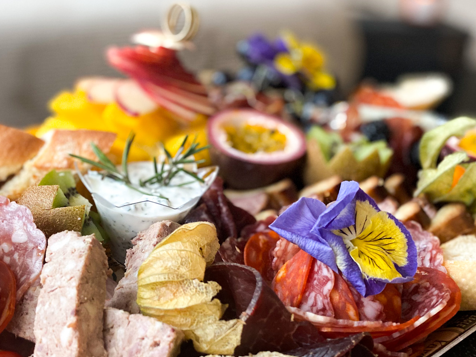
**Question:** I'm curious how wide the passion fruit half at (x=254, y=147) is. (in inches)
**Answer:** It measures about 2.1 inches.

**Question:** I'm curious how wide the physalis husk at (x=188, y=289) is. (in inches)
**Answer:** It measures about 1.2 inches.

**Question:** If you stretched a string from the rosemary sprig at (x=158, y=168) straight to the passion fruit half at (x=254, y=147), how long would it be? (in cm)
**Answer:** Roughly 7.9 centimetres in a straight line.

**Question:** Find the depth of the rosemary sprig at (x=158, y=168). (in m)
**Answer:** I'd estimate 0.421 metres.

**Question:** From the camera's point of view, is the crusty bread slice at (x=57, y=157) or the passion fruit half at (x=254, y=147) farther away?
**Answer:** It would be the passion fruit half.

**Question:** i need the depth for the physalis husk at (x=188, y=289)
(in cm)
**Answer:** 32.6 centimetres from the camera.

